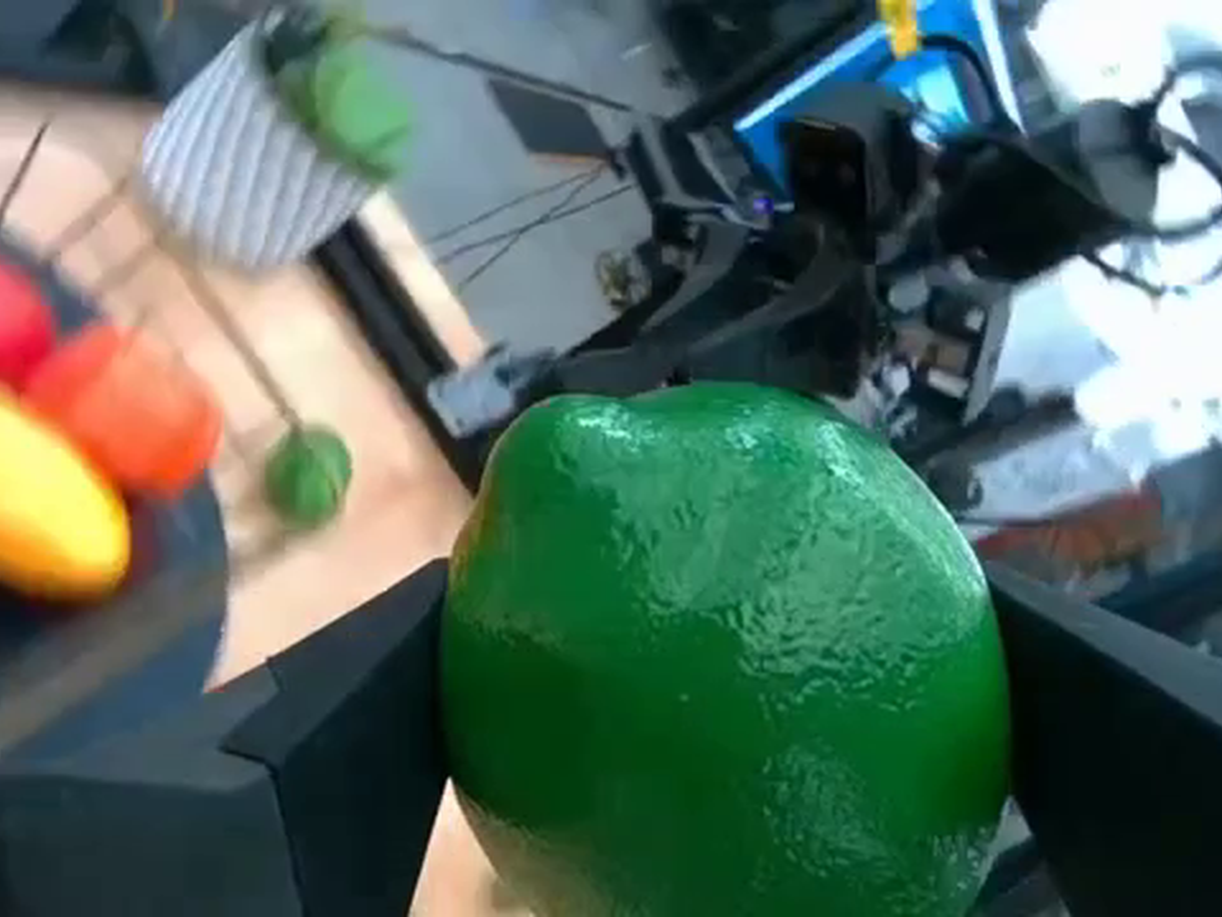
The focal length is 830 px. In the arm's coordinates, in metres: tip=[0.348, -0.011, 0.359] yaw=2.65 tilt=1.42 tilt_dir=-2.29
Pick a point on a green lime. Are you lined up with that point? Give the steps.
Green lime: at (724, 635)
Spot straight below the gripper: left of the picture
Offset right in the picture ~ -0.022 m, after correcting for the viewing angle (in raw pixels, the point is right of the landing spot)
Offset up in the picture ~ -0.028 m
Picture right, in the arm's axes = (cos(yaw), sin(yaw)) = (cos(2.65), sin(2.65)) = (-0.882, 0.472)
Picture up, in the arm's axes = (-sin(yaw), cos(yaw)) = (-0.472, -0.882)
Move = offset right * picture right + offset up * picture up = -0.022 * (-0.882, 0.472) + (-0.028) * (-0.472, -0.882) = (0.033, 0.014) m
New position = tip + move = (0.348, -0.011) + (0.033, 0.014) = (0.381, 0.003) m
Length of the move = sqrt(0.033**2 + 0.014**2) = 0.036 m
Lined up (within 0.02 m)? 0.036 >= 0.02, so no
